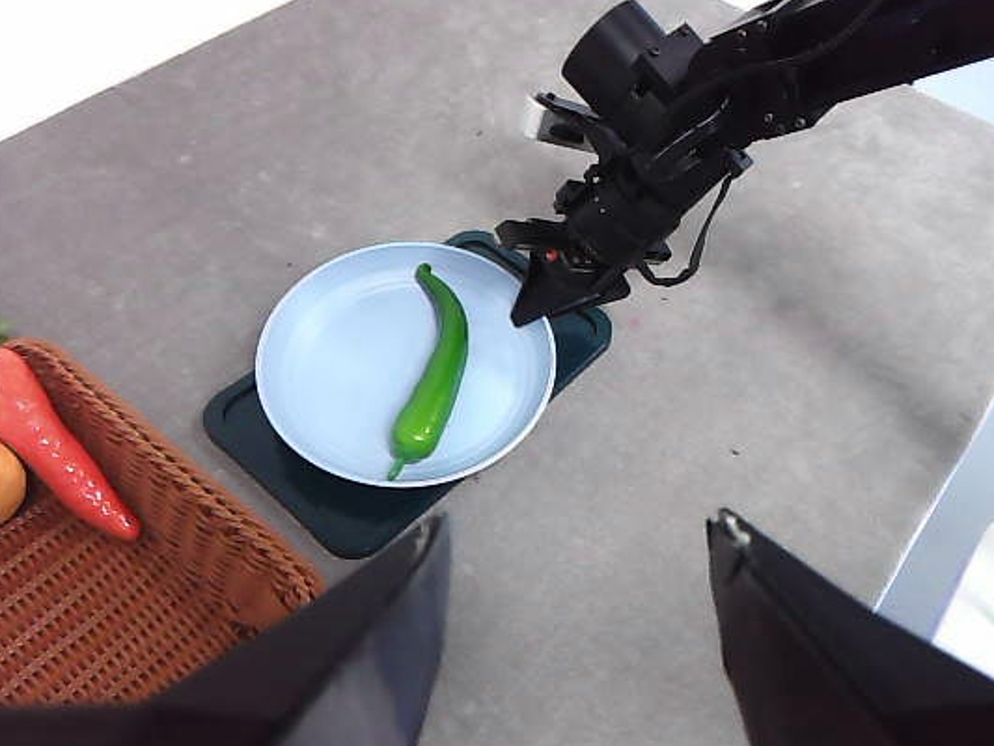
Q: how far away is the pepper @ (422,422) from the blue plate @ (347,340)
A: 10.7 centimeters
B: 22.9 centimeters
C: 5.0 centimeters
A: A
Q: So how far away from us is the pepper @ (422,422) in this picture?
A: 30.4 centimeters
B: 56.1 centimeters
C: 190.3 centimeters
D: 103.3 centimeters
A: B
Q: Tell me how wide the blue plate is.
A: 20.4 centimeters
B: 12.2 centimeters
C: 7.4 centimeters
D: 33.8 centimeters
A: A
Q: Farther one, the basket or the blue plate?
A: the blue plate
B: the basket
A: A
